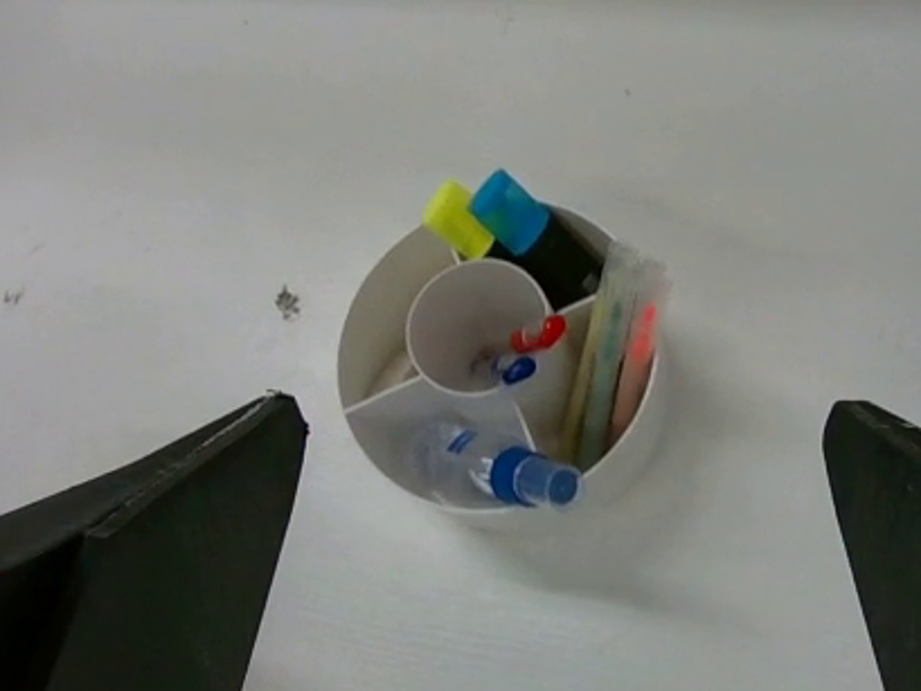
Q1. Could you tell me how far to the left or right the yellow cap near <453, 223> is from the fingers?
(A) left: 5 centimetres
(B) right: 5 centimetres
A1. (A)

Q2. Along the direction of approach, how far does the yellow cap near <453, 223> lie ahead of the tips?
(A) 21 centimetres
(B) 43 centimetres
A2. (A)

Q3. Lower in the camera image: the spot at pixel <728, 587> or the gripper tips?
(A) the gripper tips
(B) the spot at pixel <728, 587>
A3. (B)

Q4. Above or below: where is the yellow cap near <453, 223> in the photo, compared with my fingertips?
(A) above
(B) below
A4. (A)

